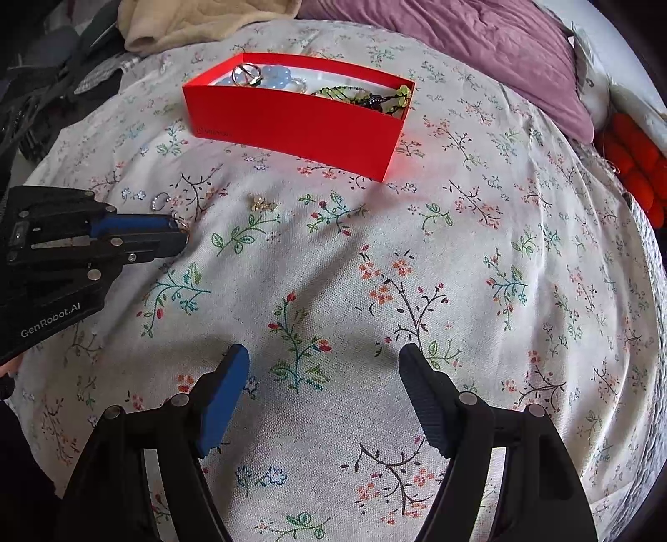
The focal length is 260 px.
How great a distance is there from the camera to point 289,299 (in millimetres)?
134

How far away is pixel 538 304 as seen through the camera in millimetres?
143

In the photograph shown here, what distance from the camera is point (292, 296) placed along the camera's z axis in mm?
135

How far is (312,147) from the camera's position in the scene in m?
0.174

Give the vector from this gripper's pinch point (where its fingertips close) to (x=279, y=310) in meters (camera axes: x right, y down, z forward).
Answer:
(-0.026, -0.021, 0.002)

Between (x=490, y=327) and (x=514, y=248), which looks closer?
(x=490, y=327)

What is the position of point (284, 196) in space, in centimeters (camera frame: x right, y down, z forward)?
(-2.8, -5.5, 15.9)

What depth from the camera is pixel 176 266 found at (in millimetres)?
133

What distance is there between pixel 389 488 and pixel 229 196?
0.635 ft

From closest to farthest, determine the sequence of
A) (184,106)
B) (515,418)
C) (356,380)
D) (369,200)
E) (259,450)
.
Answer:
(515,418) < (259,450) < (356,380) < (369,200) < (184,106)

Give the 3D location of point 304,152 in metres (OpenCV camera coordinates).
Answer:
(-0.017, -0.099, 0.180)

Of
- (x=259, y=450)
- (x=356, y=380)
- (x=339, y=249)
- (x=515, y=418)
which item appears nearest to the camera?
(x=515, y=418)

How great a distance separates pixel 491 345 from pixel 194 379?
168 mm

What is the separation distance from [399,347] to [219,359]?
9.3 cm

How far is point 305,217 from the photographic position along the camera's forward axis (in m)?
0.154

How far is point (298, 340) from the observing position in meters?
0.123

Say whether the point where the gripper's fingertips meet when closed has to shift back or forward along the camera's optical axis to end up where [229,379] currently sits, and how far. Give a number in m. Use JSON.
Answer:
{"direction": "back", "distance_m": 0.040}

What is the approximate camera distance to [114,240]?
0.093 meters

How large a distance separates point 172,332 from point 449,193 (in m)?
0.215

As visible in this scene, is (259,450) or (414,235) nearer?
(259,450)

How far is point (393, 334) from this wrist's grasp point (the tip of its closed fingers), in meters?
0.035

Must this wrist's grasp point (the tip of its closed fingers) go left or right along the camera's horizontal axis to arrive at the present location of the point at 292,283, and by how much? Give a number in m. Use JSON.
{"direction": "left", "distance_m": 0.019}

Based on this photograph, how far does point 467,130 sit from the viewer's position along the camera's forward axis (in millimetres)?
222

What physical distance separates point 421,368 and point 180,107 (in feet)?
1.055

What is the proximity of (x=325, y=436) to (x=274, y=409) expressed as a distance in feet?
0.087

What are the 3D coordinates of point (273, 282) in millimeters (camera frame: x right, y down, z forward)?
(-29, 0, 137)
